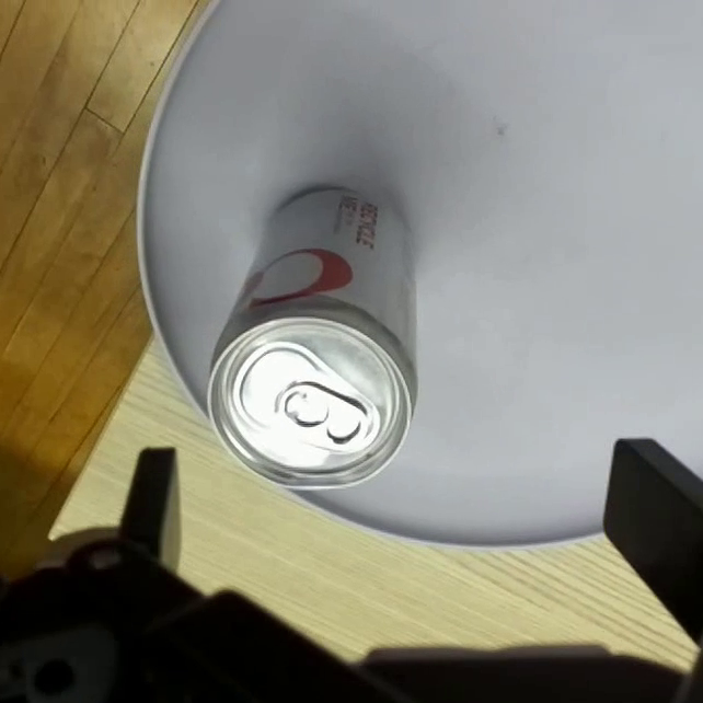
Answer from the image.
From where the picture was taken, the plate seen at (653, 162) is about 26.6 cm away.
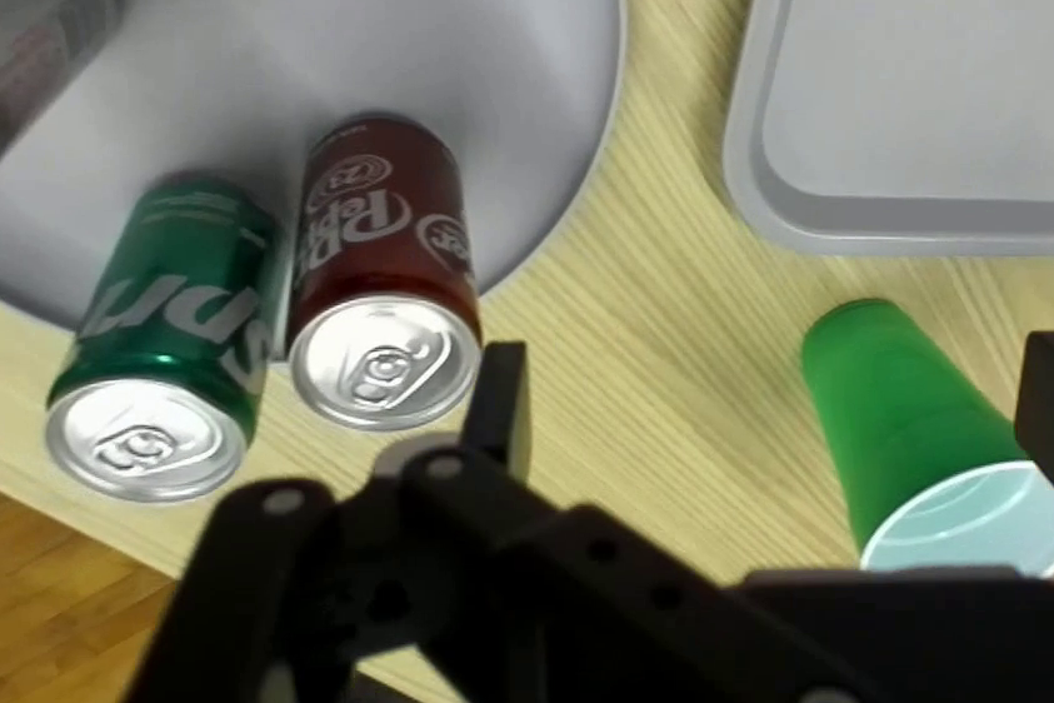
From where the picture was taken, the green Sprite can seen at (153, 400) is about 25.3 cm away.
